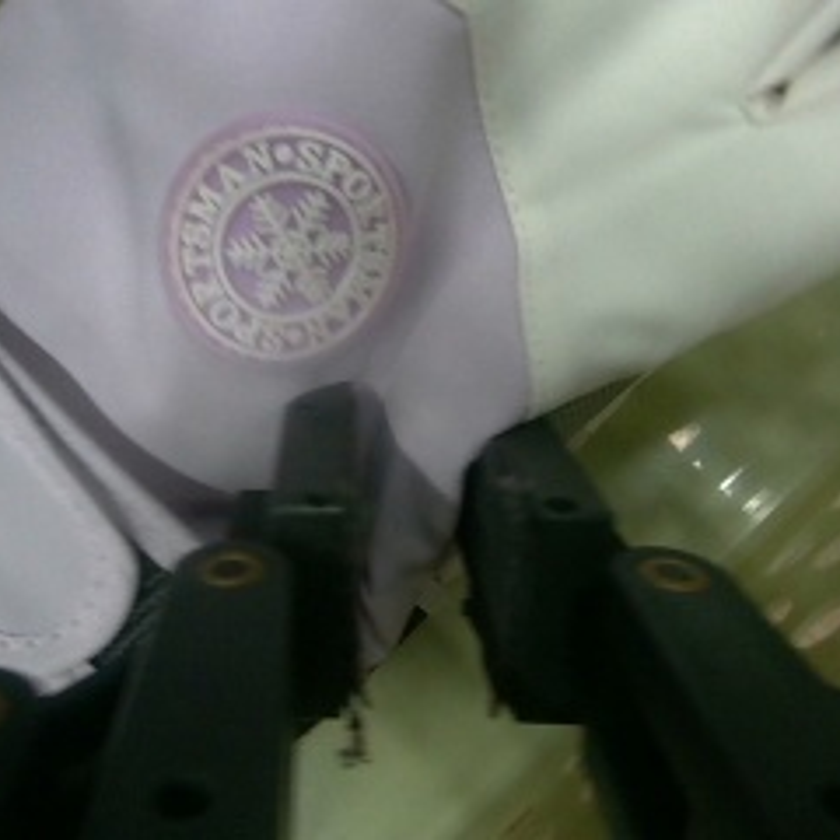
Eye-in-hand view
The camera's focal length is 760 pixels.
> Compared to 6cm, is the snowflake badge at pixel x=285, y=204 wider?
No
